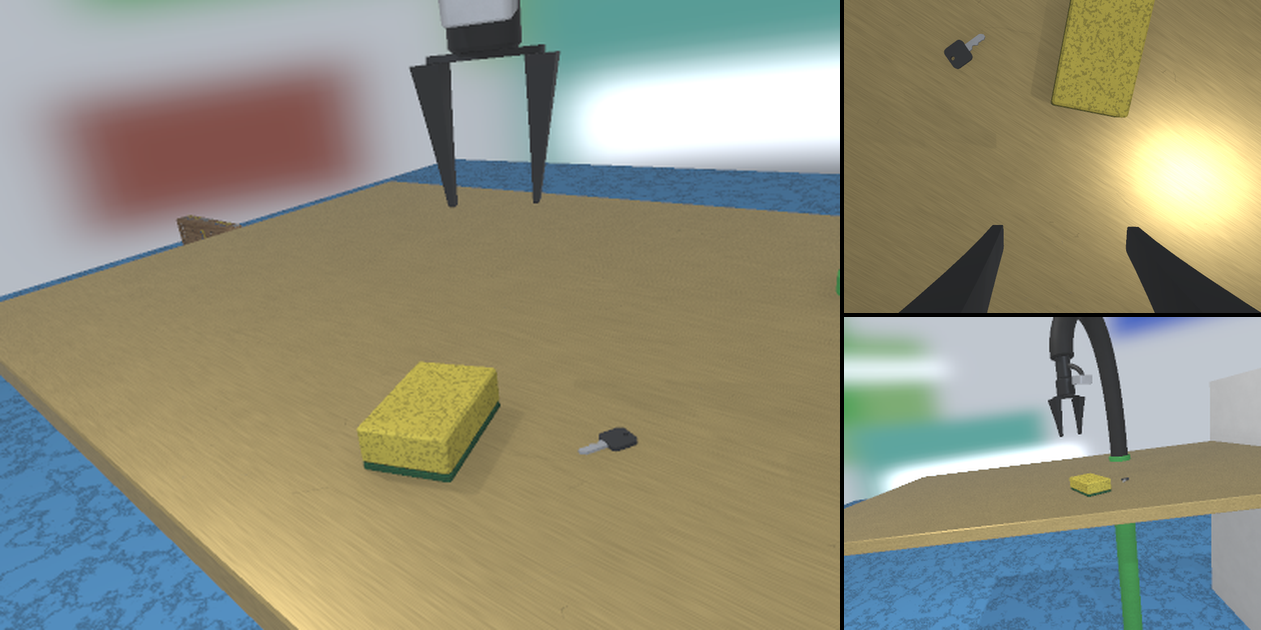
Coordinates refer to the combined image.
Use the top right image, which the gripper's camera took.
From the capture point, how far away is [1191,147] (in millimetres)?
291

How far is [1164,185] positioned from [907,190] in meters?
0.27

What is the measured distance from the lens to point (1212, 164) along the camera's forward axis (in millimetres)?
295

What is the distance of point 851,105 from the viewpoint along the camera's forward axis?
0.27 meters

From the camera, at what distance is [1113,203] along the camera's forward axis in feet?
0.97

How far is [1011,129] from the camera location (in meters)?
0.28

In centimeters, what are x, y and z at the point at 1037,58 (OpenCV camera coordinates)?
(-1.5, -9.6, 27.1)

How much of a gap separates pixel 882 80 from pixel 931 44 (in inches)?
2.38

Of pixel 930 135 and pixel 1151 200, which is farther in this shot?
pixel 1151 200

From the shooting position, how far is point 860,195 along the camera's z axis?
11.14 inches

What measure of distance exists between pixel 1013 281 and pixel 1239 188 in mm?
262

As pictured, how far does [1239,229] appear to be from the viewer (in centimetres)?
30.7

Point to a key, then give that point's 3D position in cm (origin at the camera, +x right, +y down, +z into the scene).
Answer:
(962, 51), at (-8.7, -10.0, 26.3)

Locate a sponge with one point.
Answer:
(1101, 55)

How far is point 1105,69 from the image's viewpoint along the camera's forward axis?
0.792 feet

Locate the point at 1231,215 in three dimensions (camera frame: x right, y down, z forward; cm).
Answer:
(19.2, 6.3, 30.5)

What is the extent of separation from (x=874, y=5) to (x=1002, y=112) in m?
0.15
